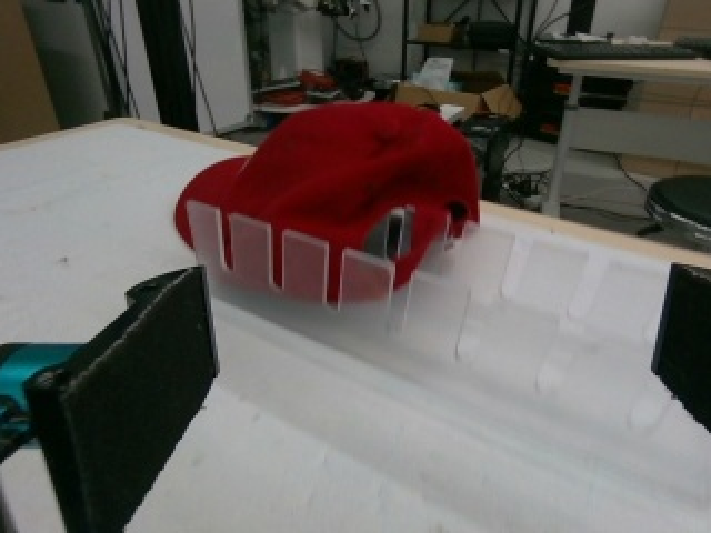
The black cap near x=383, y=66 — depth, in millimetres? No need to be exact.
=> Can't see any black cap
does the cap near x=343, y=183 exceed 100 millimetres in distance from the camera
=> Yep
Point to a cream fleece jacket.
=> Not in the image
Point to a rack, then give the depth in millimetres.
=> x=445, y=296, 216 millimetres
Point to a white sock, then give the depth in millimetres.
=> No white sock in view
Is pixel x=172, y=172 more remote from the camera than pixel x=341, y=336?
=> Yep
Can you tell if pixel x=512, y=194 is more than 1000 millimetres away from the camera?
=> Yep
